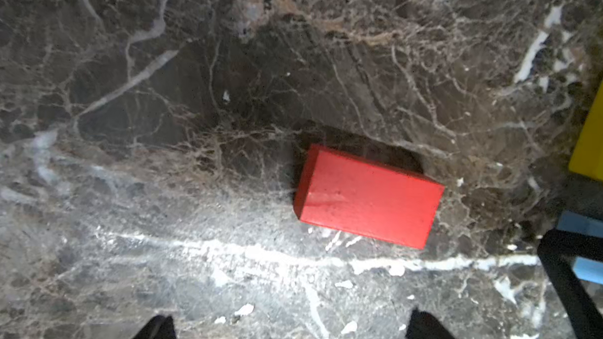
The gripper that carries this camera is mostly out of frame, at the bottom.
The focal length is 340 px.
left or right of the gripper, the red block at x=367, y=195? right
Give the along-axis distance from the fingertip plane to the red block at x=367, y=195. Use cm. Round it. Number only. 5
